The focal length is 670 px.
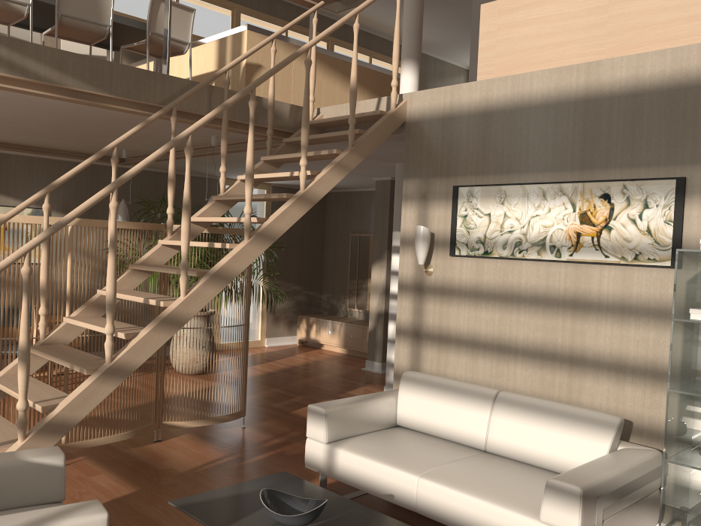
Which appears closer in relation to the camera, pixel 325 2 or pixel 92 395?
pixel 92 395

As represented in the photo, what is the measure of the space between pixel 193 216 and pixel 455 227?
1.89 meters

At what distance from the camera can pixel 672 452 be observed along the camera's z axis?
306cm

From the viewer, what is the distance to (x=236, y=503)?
3151 mm

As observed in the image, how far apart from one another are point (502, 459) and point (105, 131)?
4.50m

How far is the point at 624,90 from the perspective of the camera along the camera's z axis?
12.4 feet

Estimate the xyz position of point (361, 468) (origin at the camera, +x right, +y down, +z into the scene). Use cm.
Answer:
(6, 114, 369)

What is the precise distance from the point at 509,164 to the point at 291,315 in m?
6.34

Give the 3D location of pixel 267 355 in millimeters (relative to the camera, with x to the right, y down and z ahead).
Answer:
(-1130, 1260, 9117)

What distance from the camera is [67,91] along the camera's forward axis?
4.34 metres

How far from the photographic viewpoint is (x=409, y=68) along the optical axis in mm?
6641

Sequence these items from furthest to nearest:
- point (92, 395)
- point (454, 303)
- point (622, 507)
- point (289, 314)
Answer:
point (289, 314)
point (454, 303)
point (92, 395)
point (622, 507)

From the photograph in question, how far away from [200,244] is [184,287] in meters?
0.55

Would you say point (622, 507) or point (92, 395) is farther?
point (92, 395)

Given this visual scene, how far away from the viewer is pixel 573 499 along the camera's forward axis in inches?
110

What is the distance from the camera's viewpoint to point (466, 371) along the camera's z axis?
454cm

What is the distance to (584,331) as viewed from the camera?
394 cm

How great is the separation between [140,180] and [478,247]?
531 cm

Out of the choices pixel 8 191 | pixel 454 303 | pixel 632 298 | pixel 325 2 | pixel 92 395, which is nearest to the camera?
pixel 92 395

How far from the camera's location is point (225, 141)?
196 inches

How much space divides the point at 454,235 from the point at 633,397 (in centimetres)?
156

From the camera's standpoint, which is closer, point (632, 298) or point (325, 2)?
point (632, 298)

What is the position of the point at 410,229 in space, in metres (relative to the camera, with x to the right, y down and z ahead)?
(0.44, -0.25, 4.92)
